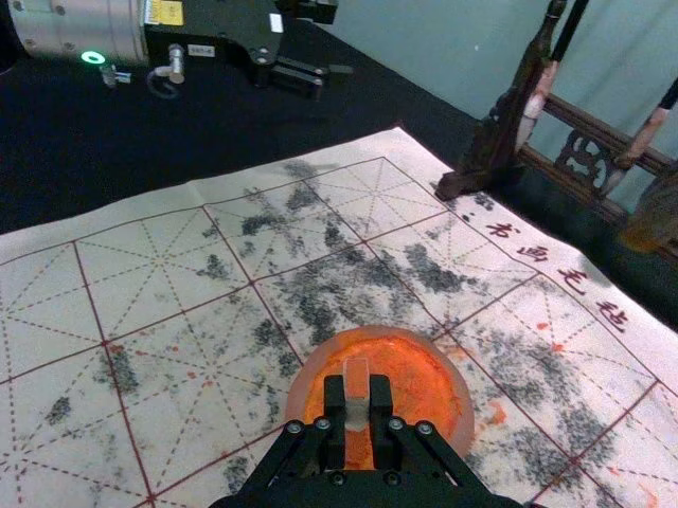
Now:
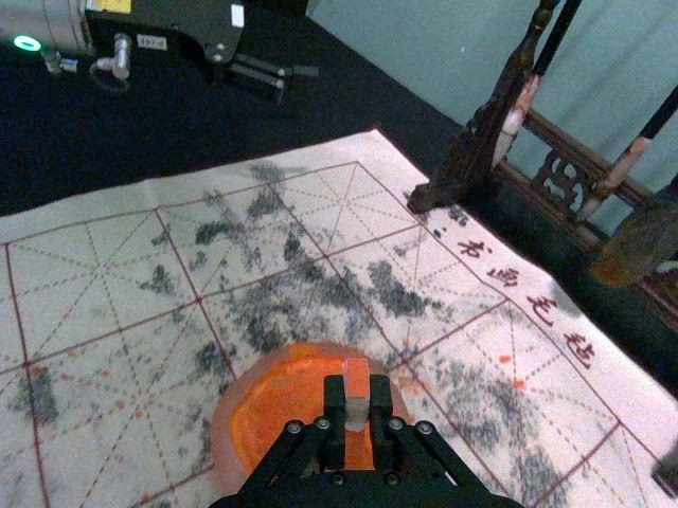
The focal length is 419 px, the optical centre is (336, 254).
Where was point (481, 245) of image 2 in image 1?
[509, 226]
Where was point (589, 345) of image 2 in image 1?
[622, 312]
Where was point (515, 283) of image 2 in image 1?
[545, 258]
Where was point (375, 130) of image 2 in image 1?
[398, 128]
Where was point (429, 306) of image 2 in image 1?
[465, 282]
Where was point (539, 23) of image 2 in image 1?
[554, 13]
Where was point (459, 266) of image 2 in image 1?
[489, 245]
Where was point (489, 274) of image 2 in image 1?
[519, 252]
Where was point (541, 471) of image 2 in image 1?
[587, 423]
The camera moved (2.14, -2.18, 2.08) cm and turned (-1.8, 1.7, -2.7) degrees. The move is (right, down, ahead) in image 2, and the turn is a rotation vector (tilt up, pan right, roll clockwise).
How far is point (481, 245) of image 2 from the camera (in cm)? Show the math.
In image 1: (509, 226)
Lens distortion: small
Without the rotation = (509, 226) rotated by (1.8, -1.7, 2.7) degrees = (496, 221)
Parallax in y = 221 - 245 = -24 px
Pixels from centre = 221 - 254 = -33 px
Depth = (focal length * move down - pixels from centre * move ahead) / parallax = (419 * (-2.18) - (-33) * 2.08) / (-24) = (-913.42 - (-68.64)) / (-24) = -844.78 / (-24) = 35.2 cm
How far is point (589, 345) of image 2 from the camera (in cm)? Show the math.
In image 1: (622, 312)
Lens distortion: small
Without the rotation = (622, 312) rotated by (1.8, -1.7, 2.7) degrees = (600, 310)
Parallax in y = 310 - 345 = -35 px
Pixels from centre = 310 - 254 = 56 px
Depth = (focal length * move down - pixels from centre * move ahead) / parallax = (419 * (-2.18) - 56 * 2.08) / (-35) = (-913.42 - 116.48) / (-35) = -1029.9 / (-35) = 29.4 cm
